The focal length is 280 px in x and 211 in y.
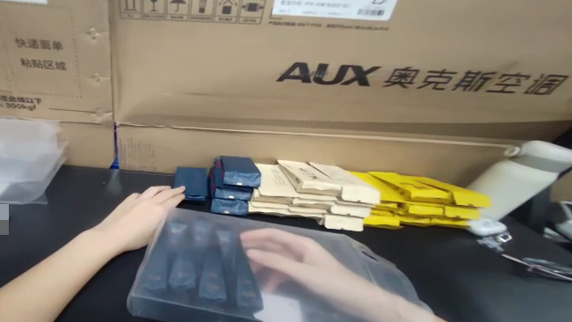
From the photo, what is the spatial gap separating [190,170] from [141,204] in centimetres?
15.9

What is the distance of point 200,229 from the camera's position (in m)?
0.306

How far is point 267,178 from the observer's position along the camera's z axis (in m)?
0.472

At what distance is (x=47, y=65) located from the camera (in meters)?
0.305

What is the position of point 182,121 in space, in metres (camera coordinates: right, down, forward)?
(-0.162, -0.087, 0.429)

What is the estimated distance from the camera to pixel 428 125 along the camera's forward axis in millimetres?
559

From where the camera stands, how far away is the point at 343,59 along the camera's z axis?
433mm

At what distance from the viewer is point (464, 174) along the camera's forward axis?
2.178 ft

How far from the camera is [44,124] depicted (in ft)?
1.095

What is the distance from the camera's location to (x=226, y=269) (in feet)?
0.862

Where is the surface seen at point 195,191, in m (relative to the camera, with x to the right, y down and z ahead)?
(-0.135, 0.063, 0.414)

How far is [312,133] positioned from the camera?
0.511 m

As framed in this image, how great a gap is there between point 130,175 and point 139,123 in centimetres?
14.8

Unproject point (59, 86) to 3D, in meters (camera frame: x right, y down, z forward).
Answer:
(-0.324, -0.153, 0.329)
